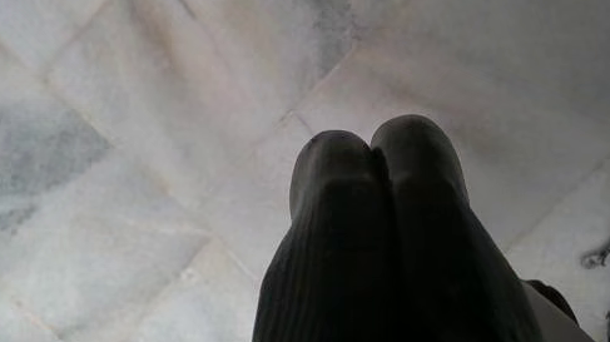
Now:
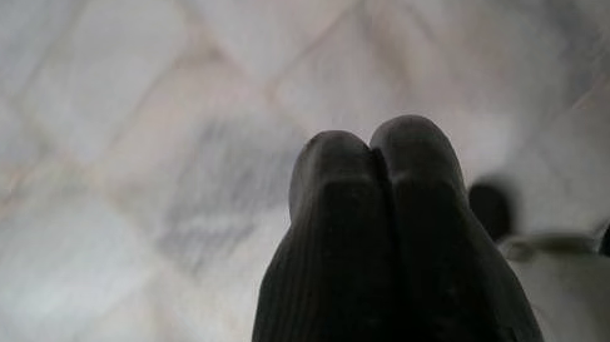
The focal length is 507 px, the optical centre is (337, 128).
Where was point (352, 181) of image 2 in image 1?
on the gripper
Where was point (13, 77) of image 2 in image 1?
out of view
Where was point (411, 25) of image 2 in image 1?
[173, 5]
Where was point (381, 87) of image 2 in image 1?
[148, 65]
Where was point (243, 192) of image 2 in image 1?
[24, 174]
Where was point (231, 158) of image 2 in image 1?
[10, 142]
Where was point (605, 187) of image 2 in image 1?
hidden
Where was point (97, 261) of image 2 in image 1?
out of view
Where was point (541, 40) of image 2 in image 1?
[296, 13]
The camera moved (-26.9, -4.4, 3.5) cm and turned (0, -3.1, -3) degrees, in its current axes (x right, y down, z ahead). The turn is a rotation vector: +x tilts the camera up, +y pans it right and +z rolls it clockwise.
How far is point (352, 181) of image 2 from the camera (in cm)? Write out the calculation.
In image 1: it moves with the camera, so can't triangulate
Estimated depth ~ 7.3 cm
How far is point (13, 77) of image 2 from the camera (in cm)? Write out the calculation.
In image 1: out of view, so can't triangulate
Estimated depth ~ 71.2 cm
